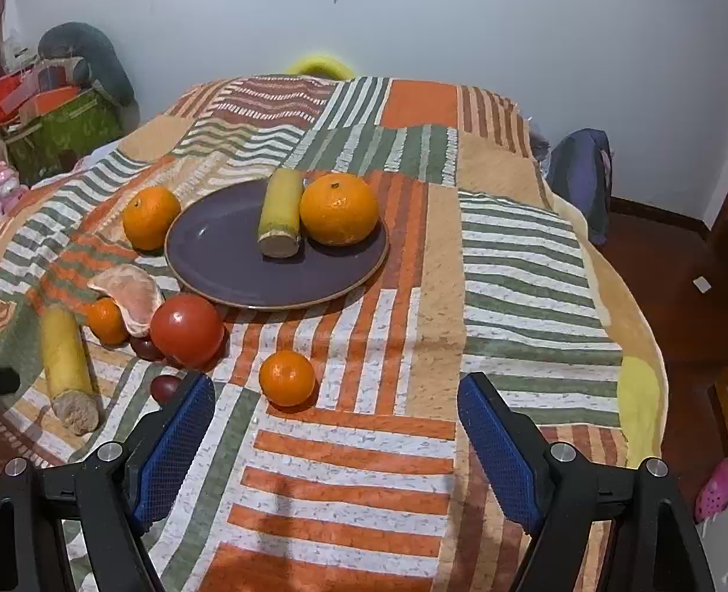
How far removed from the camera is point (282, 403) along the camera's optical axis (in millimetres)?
203

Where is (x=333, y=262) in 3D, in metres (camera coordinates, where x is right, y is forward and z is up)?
(-0.025, 0.295, 0.028)

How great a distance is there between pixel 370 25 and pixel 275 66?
40.0 cm

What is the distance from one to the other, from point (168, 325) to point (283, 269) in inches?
4.22

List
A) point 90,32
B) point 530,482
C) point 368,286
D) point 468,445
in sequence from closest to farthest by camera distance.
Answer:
point 530,482, point 468,445, point 368,286, point 90,32

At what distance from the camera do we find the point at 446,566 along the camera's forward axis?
14.5cm

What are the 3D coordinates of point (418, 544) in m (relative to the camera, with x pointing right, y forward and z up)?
(0.030, 0.154, -0.127)

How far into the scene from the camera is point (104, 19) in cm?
93.0

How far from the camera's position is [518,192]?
402mm

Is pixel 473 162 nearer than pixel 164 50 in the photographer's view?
Yes

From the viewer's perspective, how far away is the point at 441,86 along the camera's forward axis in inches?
21.11

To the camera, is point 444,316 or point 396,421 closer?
point 396,421

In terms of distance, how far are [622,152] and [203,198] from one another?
1.661m

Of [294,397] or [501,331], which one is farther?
[501,331]

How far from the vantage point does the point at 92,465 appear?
0.192 ft

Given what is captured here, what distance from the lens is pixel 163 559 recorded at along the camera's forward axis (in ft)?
0.415

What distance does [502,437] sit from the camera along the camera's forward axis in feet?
0.272

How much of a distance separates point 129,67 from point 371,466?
1785 millimetres

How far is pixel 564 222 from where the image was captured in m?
0.339

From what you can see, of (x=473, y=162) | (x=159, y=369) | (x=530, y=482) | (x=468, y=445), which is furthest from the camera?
(x=473, y=162)

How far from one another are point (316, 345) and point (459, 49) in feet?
4.231

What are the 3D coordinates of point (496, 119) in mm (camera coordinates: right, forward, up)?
(210, 488, 269)

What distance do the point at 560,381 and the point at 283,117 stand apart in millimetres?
508
